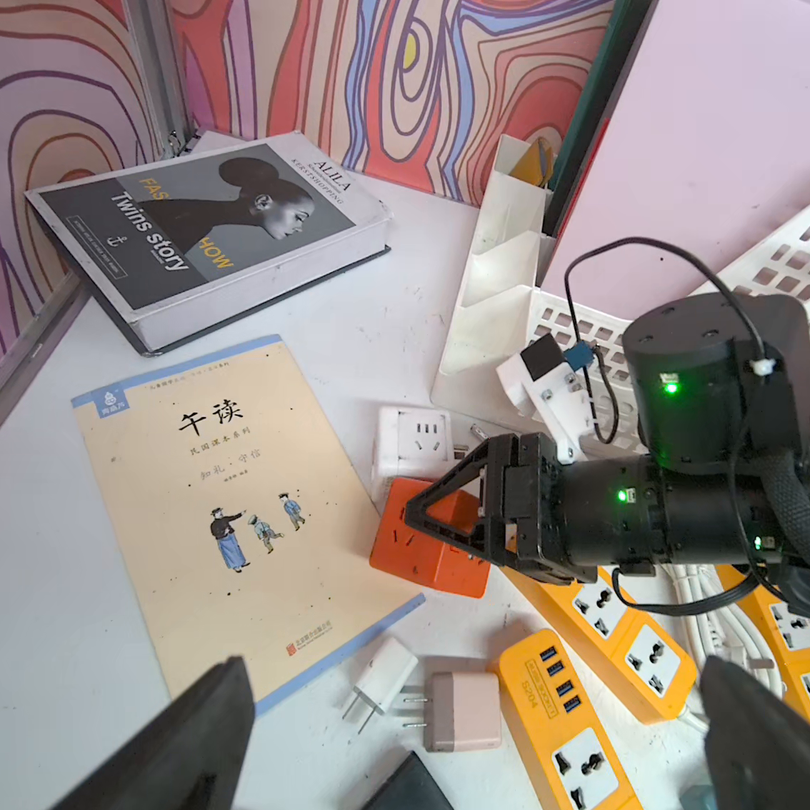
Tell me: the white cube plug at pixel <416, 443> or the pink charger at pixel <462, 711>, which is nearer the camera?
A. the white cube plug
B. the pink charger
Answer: B
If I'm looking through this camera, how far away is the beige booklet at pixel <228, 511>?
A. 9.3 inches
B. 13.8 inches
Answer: B
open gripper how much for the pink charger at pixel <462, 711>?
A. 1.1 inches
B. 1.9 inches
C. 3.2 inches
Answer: B
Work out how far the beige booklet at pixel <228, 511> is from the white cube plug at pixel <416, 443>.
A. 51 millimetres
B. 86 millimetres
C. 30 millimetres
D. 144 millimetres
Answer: D
